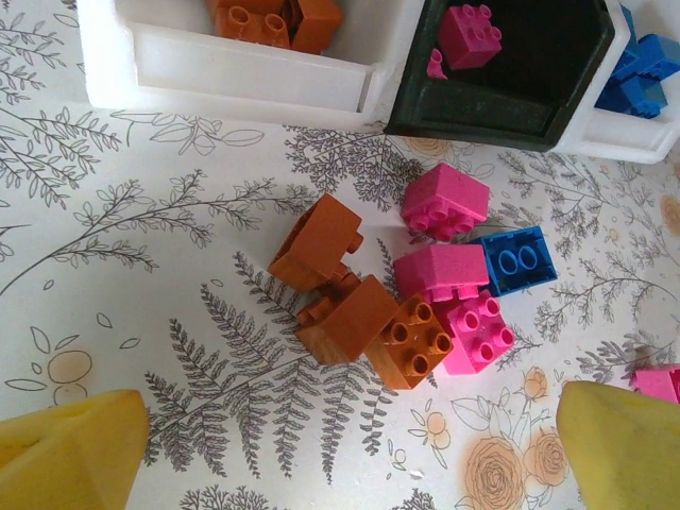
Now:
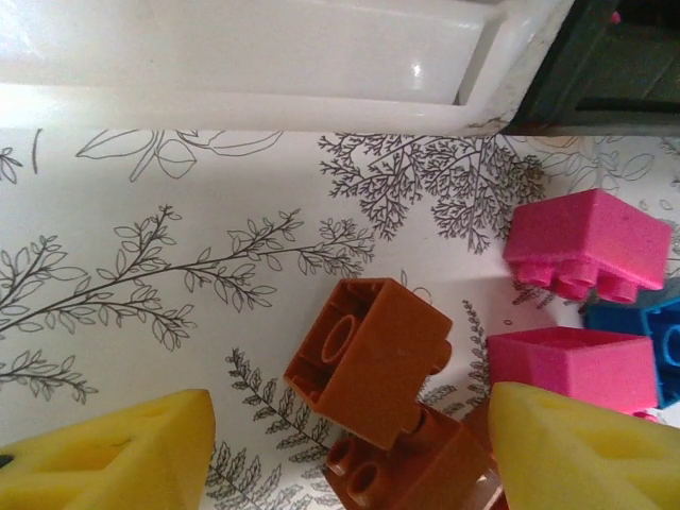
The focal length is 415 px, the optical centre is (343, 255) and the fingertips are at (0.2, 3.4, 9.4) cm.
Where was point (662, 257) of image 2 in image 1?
[484, 204]
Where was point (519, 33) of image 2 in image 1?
[381, 76]
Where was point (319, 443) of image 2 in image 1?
[290, 313]
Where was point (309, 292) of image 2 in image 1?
[281, 224]
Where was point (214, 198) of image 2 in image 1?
[225, 167]
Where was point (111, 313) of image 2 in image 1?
[167, 224]
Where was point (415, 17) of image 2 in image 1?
[332, 69]
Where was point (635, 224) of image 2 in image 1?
[465, 183]
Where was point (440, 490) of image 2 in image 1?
[359, 304]
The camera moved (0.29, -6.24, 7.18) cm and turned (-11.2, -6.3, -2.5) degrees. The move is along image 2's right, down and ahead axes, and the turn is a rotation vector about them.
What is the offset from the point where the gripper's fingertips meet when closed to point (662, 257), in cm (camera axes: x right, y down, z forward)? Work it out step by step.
In image 1: (484, 204)
Lens distortion: small
Corrected for the turn = (484, 204) rotated by (11.2, 6.3, 2.5) degrees = (549, 122)
Shift in y = 122 − 257 = -135 px
Pixels from centre = 122 − 255 = -133 px
Depth = (focal length × move down − pixels from centre × move ahead) / shift = (415 × (-6.24) − (-133) × 7.18) / (-135) = (-2589.6 − (-954.94)) / (-135) = -1634.66 / (-135) = 12.1 cm
Right of the camera = (x − centre x) × depth / focal length = (662 − 343) × 12.1 / 415 = 9.3 cm
Down from the camera = (y − centre y) × depth / focal length = (257 − 255) × 12.1 / 415 = 0.1 cm
Offset = (right, down, depth) − fingertips = (9.3, 0.1, 12.1) − (0.2, 3.4, 9.4) = (9.1, -3.3, 2.7) cm
Would closing now pinch that exact spot? no
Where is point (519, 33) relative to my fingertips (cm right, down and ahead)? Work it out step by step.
In image 1: (381, 76)
Lens distortion: small
Corrected for the turn = (381, 76) rotated by (11.2, 6.3, 2.5) degrees = (446, -32)
Shift in x = 446 − 519 = -73 px
Pixels from centre = 446 − 343 = 103 px
Depth = (focal length × move right − pixels from centre × move ahead) / shift = (415 × 0.29 − 103 × 7.18) / (-73) = (120.35 − 739.54) / (-73) = -619.19 / (-73) = 8.5 cm
Right of the camera = (x − centre x) × depth / focal length = (519 − 343) × 8.5 / 415 = 3.6 cm
Down from the camera = (y − centre y) × depth / focal length = (33 − 255) × 8.5 / 415 = -4.5 cm
Offset = (right, down, depth) − fingertips = (3.6, -4.5, 8.5) − (0.2, 3.4, 9.4) = (3.4, -7.9, -0.9) cm
Would closing now pinch that exact spot? no
